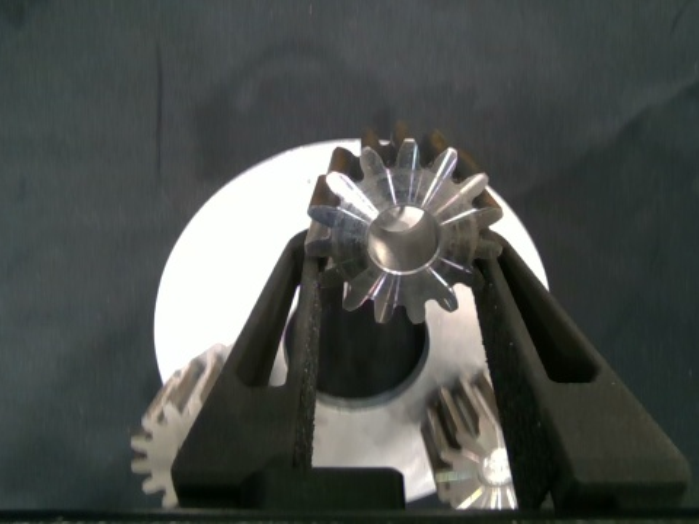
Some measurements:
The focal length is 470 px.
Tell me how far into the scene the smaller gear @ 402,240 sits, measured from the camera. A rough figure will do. 10 cm.
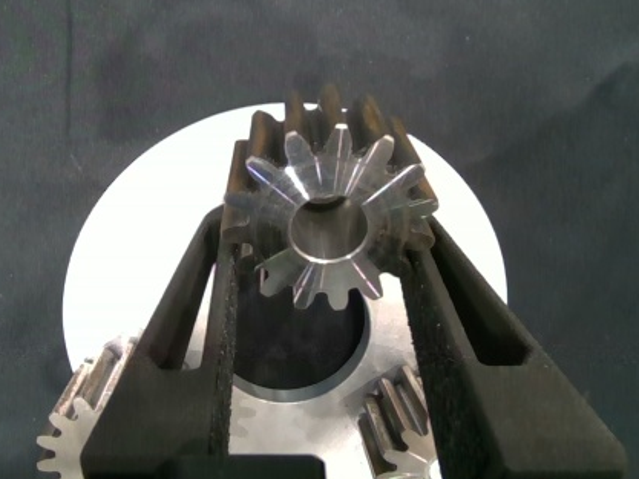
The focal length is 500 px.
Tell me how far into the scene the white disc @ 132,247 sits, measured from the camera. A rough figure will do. 14 cm.
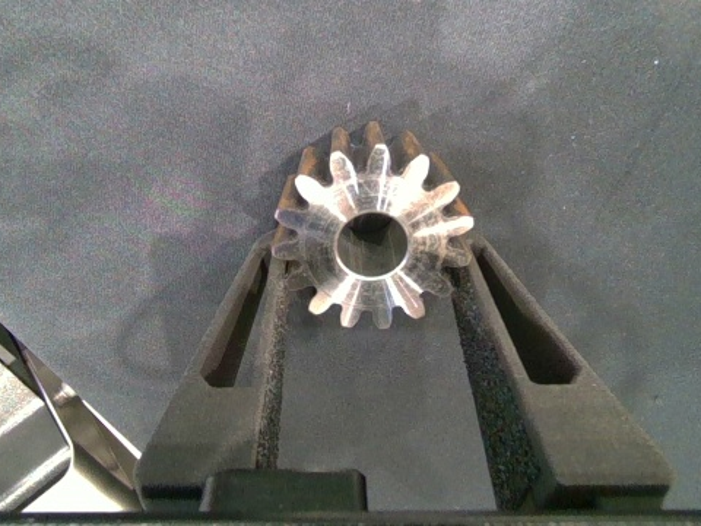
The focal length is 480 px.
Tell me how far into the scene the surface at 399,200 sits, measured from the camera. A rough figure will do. 10 cm.
